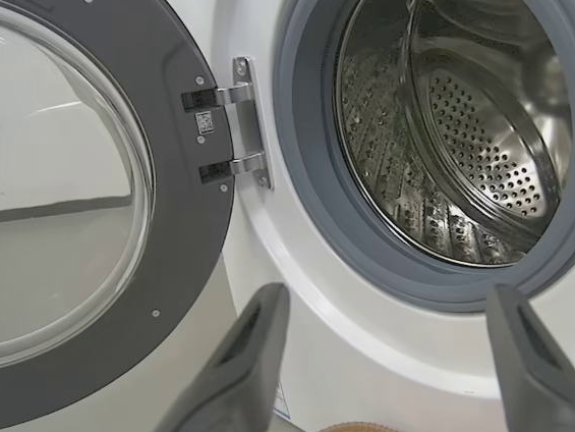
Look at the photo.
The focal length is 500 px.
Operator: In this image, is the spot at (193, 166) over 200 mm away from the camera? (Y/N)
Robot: Y.
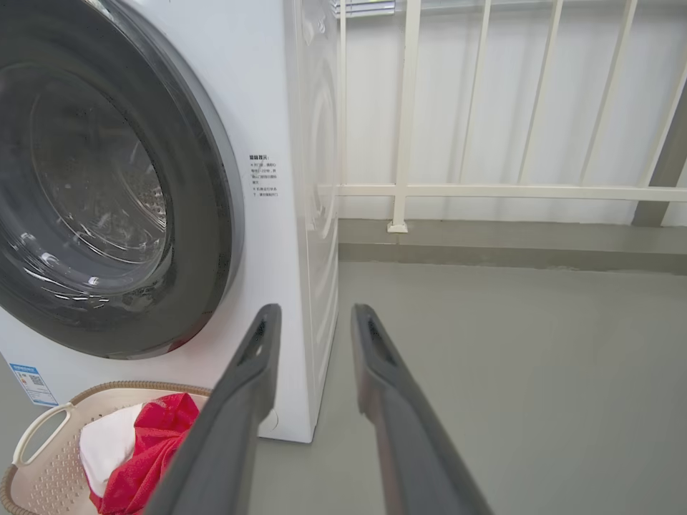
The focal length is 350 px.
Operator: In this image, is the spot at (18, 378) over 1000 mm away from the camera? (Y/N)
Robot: N.
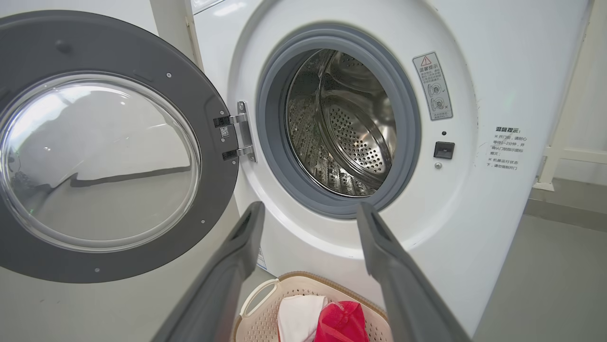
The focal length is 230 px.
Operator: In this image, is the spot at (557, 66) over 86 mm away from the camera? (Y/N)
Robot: Y.
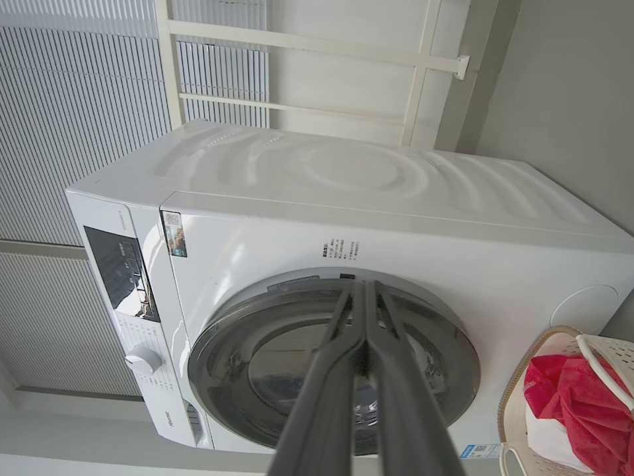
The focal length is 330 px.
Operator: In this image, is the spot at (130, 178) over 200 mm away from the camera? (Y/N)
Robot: Y.
